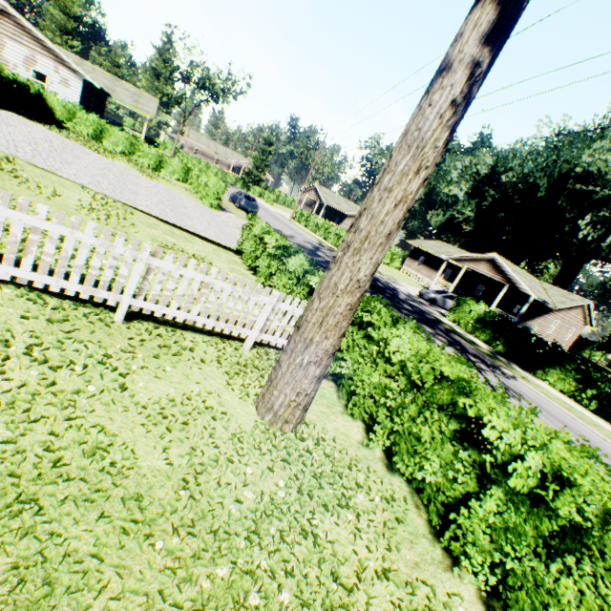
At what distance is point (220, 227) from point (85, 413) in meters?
15.0

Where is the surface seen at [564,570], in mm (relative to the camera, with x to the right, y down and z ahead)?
(2660, 2718, 3135)

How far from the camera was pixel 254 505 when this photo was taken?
138 inches

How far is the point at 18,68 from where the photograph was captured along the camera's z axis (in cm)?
2320

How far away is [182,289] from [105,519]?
3536 mm

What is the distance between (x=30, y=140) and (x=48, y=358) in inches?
548

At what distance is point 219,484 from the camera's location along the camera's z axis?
354 centimetres

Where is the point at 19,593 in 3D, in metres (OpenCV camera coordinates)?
(-1.97, 1.98, 2.10)

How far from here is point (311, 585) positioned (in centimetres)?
308

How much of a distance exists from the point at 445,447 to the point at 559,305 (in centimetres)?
3411

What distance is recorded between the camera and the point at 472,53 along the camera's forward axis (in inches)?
137

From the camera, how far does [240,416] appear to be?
4.74 m

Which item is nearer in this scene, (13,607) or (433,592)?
(13,607)

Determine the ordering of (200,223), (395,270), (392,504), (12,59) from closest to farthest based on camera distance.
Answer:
(392,504) < (200,223) < (12,59) < (395,270)

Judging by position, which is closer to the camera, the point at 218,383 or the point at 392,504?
the point at 392,504

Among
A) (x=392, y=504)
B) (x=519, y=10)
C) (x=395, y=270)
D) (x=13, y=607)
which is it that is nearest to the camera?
(x=13, y=607)

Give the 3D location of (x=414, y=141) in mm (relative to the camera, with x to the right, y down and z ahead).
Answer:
(1341, -2009, 3748)

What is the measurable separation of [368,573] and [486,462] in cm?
190

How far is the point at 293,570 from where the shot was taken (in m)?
3.06

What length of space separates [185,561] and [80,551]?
2.78 feet

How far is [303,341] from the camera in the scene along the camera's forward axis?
4.49m

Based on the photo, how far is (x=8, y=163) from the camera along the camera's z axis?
873 cm

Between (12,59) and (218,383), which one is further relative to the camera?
(12,59)
